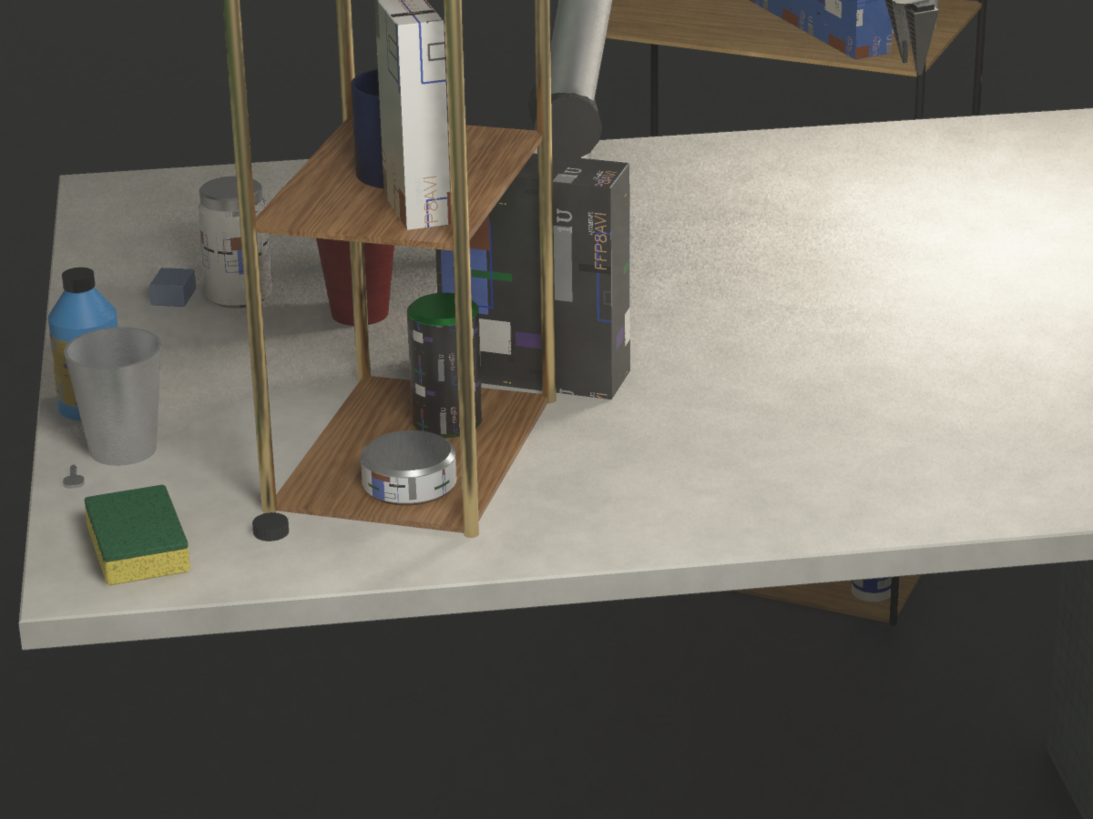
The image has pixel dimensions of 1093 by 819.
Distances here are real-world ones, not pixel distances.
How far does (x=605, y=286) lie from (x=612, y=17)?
1.374 m

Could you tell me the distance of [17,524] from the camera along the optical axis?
4.231 metres

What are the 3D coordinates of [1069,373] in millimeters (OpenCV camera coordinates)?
(508, -35, 2533)

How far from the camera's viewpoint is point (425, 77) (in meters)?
2.122

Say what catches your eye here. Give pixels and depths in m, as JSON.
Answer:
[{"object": "cup", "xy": [117, 391], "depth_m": 2.353}, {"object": "can", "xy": [408, 468], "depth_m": 2.299}]

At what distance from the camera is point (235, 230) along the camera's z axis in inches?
104.51

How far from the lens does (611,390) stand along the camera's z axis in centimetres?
249.4

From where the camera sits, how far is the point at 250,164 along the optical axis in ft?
7.103

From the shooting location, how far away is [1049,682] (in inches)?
148.32

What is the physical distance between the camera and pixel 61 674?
3.830 meters

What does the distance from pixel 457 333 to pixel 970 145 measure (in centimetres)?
108.7

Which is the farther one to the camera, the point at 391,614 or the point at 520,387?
the point at 520,387

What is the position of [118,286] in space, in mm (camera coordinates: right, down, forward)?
(-452, -130, 2755)

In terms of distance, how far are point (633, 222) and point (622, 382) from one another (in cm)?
39.8

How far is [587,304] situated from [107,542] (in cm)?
52.4

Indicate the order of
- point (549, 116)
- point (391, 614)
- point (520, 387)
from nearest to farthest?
point (391, 614) → point (549, 116) → point (520, 387)

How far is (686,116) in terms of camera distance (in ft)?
19.095

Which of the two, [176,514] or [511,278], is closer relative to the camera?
[176,514]
